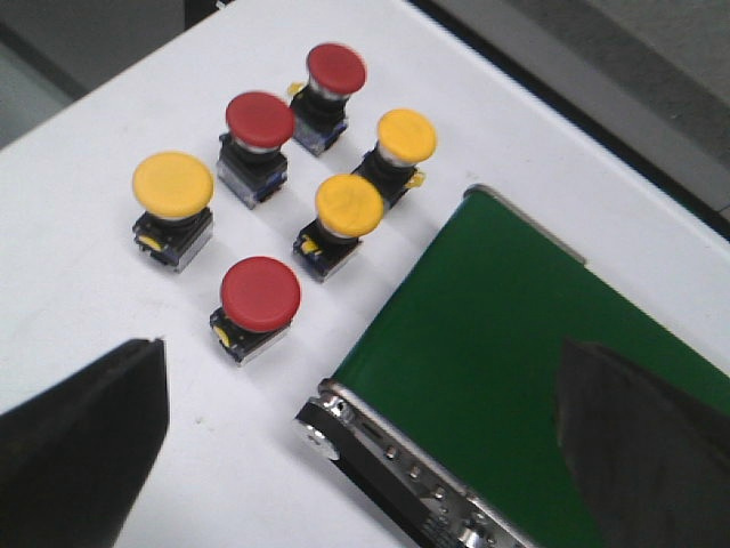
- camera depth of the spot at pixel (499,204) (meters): 0.336
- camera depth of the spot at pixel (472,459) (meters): 0.268
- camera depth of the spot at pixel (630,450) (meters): 0.081
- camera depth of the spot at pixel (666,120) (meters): 0.434
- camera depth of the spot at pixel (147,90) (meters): 0.384
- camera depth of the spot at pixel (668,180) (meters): 0.478
